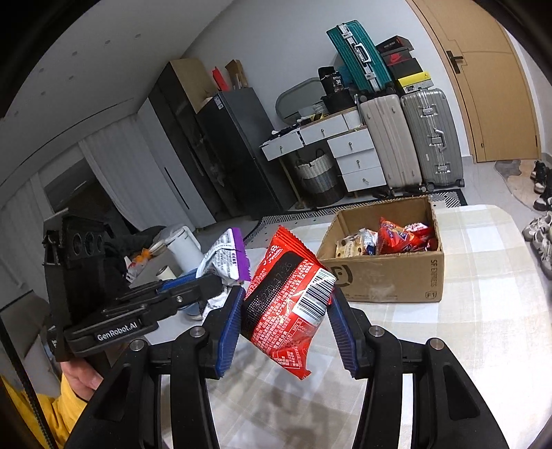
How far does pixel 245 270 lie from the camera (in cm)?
18.9

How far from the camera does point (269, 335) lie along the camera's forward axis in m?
0.107

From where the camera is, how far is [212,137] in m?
2.216

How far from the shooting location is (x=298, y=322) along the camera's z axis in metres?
0.108

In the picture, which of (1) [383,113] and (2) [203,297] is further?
(1) [383,113]

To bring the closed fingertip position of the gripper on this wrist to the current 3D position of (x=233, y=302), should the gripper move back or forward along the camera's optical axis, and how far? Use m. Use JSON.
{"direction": "back", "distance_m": 0.025}

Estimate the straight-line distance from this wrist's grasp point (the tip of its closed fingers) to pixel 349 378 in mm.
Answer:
227

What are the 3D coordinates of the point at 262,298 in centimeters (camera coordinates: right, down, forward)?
(-1.3, 3.3, 11.6)

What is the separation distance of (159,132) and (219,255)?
11.873ft

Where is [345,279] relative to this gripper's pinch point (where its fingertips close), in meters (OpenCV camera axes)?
(0.098, 0.030, 0.214)

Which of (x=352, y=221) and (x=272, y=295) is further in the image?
(x=352, y=221)

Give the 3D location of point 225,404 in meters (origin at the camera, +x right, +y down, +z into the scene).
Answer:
(-0.111, 0.300, 0.289)

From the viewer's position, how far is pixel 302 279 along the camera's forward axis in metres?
0.117

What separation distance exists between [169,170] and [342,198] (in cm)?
285.1

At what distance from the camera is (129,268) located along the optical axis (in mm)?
1202

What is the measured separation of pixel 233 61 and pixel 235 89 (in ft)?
1.731

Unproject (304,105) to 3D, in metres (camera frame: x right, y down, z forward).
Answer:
(0.194, -1.411, 1.914)

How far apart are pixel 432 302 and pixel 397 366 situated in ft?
1.017

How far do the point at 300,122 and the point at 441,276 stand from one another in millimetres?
1943

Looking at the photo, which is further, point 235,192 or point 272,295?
point 235,192

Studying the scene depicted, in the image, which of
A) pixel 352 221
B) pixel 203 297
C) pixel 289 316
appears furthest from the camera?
pixel 352 221

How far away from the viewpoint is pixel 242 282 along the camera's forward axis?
184 millimetres

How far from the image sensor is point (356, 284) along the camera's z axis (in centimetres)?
33.9

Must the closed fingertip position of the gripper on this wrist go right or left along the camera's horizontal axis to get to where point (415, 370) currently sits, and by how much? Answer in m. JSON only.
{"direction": "right", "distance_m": 0.050}

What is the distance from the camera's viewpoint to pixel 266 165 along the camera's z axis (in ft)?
7.259

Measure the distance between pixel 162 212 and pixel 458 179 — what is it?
13.723 ft

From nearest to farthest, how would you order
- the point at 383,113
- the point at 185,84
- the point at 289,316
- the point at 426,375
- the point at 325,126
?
the point at 426,375
the point at 289,316
the point at 383,113
the point at 325,126
the point at 185,84
